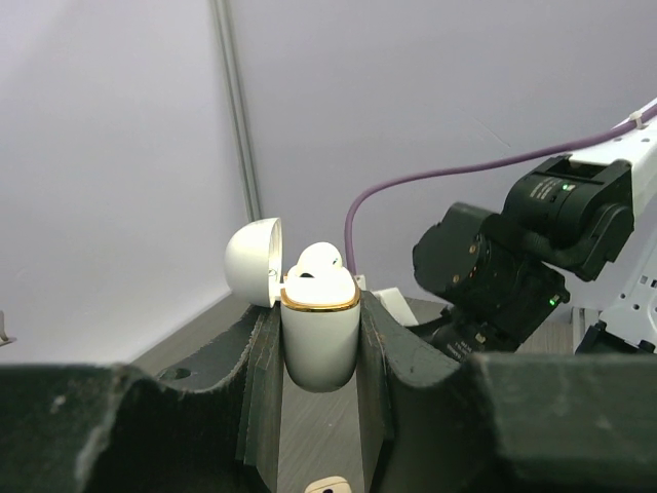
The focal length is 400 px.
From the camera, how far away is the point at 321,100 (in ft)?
2.754

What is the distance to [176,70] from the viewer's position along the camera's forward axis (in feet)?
2.604

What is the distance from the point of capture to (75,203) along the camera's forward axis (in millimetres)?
661

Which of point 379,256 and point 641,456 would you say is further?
point 379,256

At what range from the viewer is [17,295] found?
603 millimetres

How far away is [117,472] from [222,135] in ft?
3.149

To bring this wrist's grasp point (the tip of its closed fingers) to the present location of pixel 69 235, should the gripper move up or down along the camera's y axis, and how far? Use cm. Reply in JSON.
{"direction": "up", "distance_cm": 4.0}

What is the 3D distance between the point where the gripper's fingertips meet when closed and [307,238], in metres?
0.843

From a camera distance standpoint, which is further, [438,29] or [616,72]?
[438,29]

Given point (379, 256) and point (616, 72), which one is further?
point (379, 256)

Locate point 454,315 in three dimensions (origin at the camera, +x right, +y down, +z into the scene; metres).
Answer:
(0.101, 0.054, 0.325)

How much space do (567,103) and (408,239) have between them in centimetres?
37.3

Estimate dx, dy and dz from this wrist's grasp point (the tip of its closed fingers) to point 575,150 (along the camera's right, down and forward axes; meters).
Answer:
(0.210, -0.101, 0.186)

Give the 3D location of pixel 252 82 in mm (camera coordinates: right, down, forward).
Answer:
(-175, -375, 907)

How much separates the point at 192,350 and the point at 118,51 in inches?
21.47

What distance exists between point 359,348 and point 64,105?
0.713 metres

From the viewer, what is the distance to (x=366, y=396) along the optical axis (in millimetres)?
93

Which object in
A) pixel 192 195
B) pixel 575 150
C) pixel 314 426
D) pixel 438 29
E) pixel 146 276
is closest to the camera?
pixel 575 150

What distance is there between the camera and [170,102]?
0.794 meters

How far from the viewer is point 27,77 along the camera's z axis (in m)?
0.580

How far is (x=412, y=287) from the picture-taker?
890mm

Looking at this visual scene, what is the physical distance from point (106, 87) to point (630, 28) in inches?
32.22

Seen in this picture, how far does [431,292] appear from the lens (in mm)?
269

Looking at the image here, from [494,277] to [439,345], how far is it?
0.084 meters

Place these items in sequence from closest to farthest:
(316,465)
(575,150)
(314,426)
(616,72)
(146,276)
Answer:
(575,150), (316,465), (314,426), (616,72), (146,276)

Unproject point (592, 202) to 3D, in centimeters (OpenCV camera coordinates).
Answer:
(18.2, -3.2, 27.7)

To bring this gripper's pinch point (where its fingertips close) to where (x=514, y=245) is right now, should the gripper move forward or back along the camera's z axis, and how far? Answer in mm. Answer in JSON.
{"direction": "forward", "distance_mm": 125}
